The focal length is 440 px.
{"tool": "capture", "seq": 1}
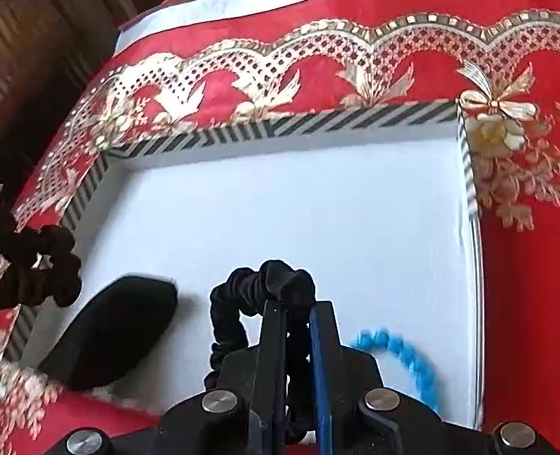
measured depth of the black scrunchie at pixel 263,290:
132 millimetres.
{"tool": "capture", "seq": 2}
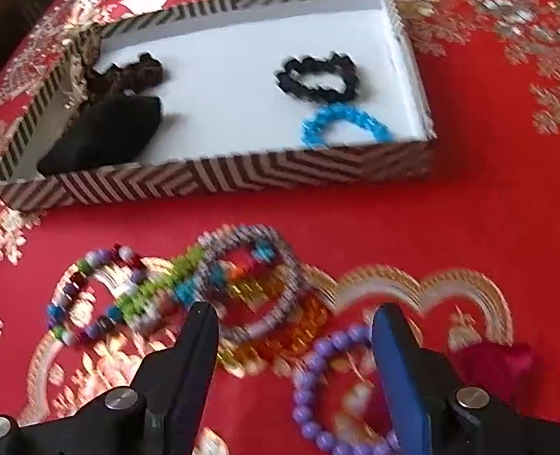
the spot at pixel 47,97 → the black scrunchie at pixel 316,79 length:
258 millimetres.
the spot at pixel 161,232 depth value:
281 millimetres.
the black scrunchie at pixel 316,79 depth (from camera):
334 millimetres.
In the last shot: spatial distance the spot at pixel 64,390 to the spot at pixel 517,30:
469 millimetres.
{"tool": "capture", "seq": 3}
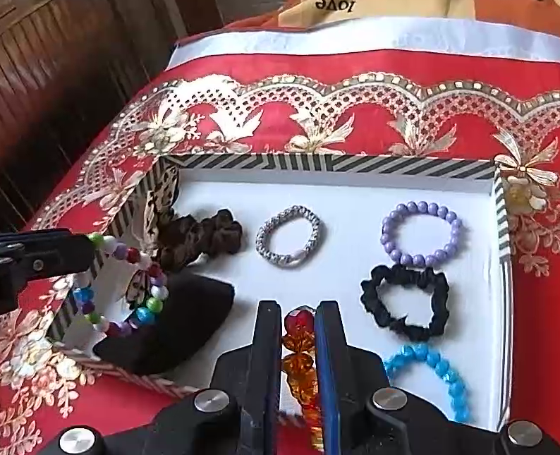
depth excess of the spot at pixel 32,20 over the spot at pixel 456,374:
293 millimetres.
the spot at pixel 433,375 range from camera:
257 millimetres.
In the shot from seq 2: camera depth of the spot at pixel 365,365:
210 millimetres.
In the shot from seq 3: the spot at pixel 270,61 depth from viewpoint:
519 millimetres.
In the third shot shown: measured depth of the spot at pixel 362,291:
317 millimetres.
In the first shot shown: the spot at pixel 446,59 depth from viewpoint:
343 millimetres.
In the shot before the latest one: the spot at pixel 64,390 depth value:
229 millimetres.
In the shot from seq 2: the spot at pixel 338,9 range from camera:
387 millimetres.
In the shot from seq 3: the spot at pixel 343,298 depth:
316 millimetres.
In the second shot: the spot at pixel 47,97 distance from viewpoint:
365 millimetres.
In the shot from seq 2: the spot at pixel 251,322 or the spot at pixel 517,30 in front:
The spot at pixel 251,322.
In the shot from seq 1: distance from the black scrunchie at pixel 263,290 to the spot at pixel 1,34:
680 millimetres.
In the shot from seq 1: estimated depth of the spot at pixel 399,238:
273 millimetres.
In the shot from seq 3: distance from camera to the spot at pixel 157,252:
364 millimetres.
